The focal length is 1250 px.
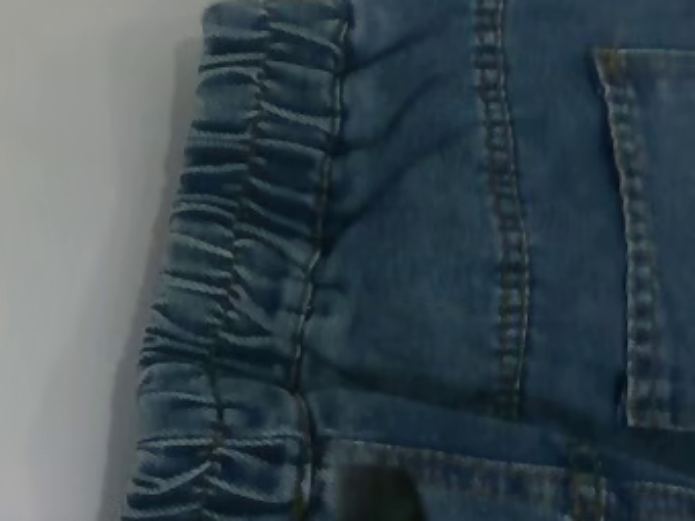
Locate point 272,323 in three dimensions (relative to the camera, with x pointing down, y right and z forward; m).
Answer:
(0.017, -0.019, 0.325)

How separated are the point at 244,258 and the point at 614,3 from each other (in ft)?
0.52

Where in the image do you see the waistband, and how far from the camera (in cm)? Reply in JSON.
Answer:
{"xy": [238, 289], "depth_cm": 32.4}

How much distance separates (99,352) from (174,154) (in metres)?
0.06

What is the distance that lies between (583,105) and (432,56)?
0.172 feet

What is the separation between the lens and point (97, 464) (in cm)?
32.0

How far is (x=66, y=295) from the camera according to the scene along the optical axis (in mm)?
331

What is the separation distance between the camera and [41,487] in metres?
0.31

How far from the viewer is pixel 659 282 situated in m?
0.38

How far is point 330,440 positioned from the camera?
304mm

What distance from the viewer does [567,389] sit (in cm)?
35.7

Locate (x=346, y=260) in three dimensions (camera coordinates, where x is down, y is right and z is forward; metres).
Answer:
(0.000, 0.000, 0.340)

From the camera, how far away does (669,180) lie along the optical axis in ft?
1.29

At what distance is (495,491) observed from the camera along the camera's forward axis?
31.1cm

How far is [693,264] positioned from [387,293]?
0.10m
